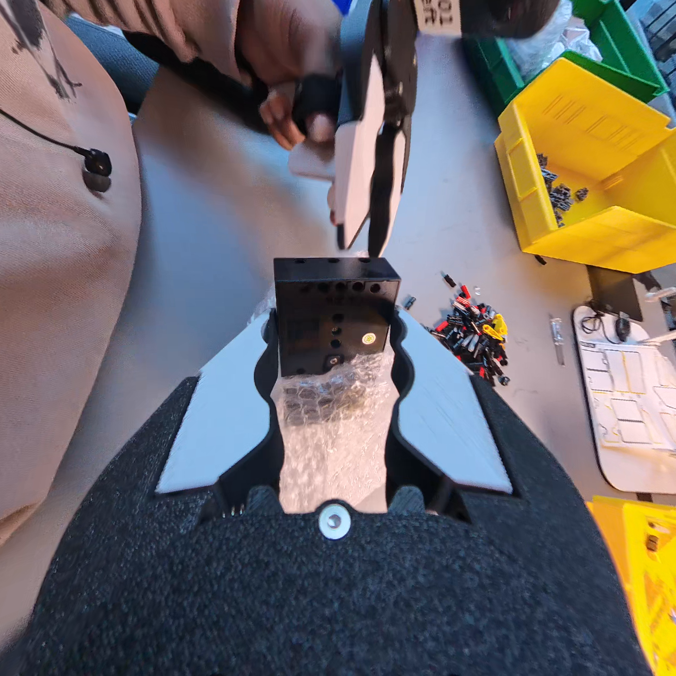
Measured from the camera, pixel (479, 193) is 0.380 metres away.
From pixel (180, 626) to pixel (556, 279) it is 0.489 metres.
The camera sees pixel (595, 352) at a depth of 0.363 metres.
As far as I can tell, pixel (180, 626) is 0.040 metres from the camera.
Seen from the camera, of pixel (556, 279) and pixel (362, 267) the further one is pixel (556, 279).
Of the pair pixel (104, 242) and pixel (265, 257), the one farther out is pixel (265, 257).
